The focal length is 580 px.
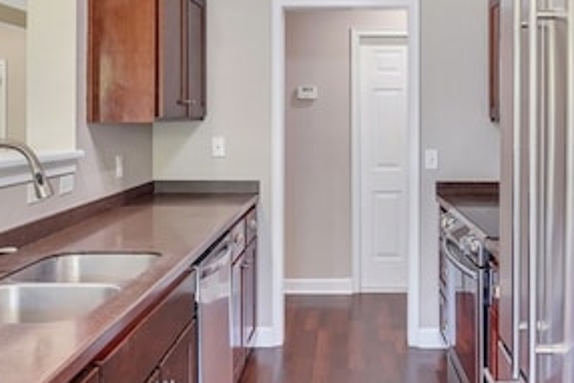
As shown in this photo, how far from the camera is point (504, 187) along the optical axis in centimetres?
166

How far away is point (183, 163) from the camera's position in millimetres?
3759

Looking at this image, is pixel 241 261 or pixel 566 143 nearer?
pixel 566 143

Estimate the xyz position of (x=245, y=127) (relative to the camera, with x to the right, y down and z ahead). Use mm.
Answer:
(-247, -412, 3674)

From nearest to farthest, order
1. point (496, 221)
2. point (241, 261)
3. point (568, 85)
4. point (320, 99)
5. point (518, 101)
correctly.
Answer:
1. point (568, 85)
2. point (518, 101)
3. point (496, 221)
4. point (241, 261)
5. point (320, 99)

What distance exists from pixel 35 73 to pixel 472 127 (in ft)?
7.97

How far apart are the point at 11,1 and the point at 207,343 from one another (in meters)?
4.91

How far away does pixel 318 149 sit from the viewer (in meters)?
4.79

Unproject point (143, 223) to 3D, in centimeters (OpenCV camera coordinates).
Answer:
(-63, 13, 272)

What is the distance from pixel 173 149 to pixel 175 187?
24 centimetres

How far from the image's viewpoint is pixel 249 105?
12.0 ft

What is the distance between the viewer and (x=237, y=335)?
9.73 ft

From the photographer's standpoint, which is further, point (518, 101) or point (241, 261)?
point (241, 261)

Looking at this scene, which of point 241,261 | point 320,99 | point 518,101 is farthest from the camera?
point 320,99

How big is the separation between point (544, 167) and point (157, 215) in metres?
2.07

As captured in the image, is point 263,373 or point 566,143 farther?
point 263,373

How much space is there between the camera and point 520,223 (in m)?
1.44

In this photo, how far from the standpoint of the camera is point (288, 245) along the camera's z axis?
4919 millimetres

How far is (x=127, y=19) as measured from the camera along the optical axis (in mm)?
2805

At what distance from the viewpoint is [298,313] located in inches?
172

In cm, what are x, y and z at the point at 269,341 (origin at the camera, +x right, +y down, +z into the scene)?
(-9, 91, 376)

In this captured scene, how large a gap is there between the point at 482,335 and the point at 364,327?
181 cm

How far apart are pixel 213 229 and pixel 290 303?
7.36 feet
